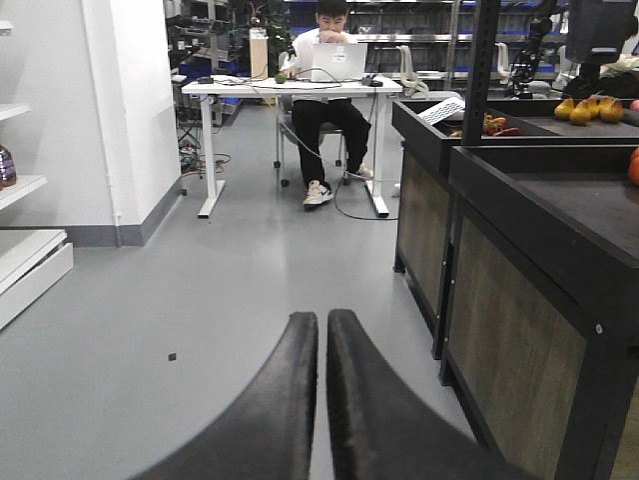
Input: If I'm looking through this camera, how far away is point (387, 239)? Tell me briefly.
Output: Looking through the camera, point (387, 239) is about 266.9 centimeters away.
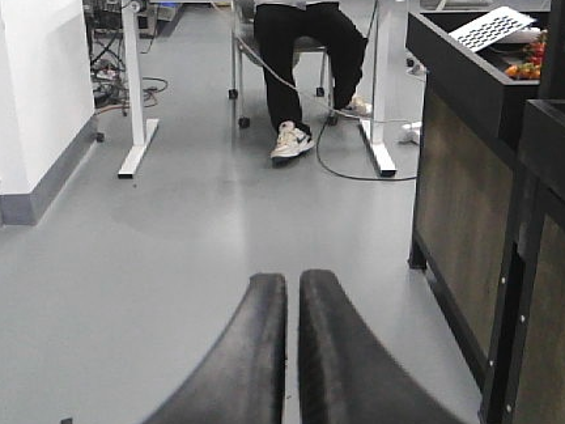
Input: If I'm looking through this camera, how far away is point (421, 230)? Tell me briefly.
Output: Looking through the camera, point (421, 230) is about 190.8 centimeters away.
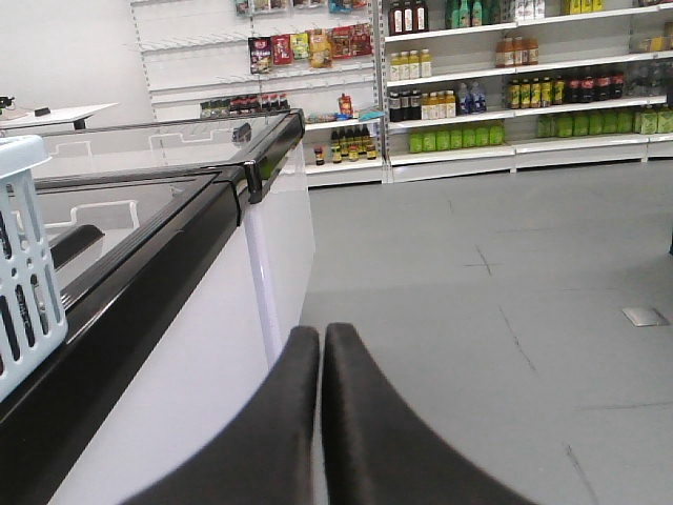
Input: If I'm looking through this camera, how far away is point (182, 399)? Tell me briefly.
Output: Looking through the camera, point (182, 399) is about 64.2 centimeters away.
